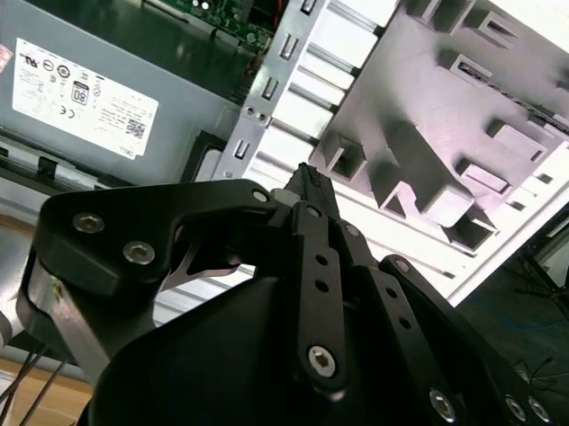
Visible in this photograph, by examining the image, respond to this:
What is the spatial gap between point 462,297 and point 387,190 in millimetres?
234

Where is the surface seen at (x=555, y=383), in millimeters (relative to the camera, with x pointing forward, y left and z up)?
(1941, -1481, -931)

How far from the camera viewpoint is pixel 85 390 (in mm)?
834

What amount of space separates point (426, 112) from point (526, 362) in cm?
206.5

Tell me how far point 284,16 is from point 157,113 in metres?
0.091

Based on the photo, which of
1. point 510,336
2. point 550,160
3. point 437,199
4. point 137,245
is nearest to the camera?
point 137,245

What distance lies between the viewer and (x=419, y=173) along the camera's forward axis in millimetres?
281

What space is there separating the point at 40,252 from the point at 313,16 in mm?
146

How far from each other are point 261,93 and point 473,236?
0.319m

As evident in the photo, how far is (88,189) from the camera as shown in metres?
0.221

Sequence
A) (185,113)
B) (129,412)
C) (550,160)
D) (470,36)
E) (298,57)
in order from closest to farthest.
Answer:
1. (129,412)
2. (298,57)
3. (185,113)
4. (470,36)
5. (550,160)

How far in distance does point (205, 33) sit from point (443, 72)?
0.219 meters

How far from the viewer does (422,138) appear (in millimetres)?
319

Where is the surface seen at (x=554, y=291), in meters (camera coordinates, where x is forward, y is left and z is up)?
(1.122, -0.854, -0.250)

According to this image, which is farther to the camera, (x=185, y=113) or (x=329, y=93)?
(x=329, y=93)

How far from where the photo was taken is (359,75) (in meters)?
0.332

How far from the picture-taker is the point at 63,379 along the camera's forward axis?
841 mm

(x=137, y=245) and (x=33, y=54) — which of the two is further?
(x=33, y=54)

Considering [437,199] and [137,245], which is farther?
[437,199]

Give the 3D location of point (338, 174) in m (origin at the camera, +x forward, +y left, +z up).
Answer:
(0.344, -0.052, 0.037)

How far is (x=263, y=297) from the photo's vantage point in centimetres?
8.5

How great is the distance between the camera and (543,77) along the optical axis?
0.326 m

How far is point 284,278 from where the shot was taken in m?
0.096
